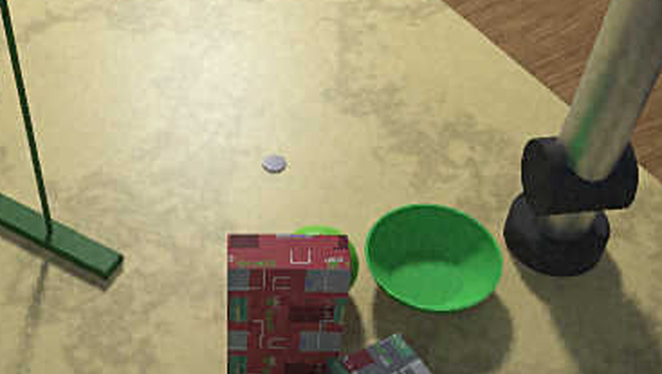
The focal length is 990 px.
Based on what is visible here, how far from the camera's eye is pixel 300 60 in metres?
1.192

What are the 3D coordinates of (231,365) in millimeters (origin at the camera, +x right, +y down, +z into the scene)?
(-86, 155, 852)

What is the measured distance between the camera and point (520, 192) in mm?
1072

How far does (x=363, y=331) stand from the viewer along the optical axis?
936mm

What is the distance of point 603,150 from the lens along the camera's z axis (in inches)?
35.07

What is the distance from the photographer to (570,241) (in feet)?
3.234

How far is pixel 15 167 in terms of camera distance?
1.041 m

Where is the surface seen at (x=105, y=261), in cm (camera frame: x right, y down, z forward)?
(-22.0, 7.3, 95.1)

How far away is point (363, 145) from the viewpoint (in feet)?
3.617

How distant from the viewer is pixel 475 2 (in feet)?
8.527

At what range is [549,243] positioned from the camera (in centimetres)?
98.2
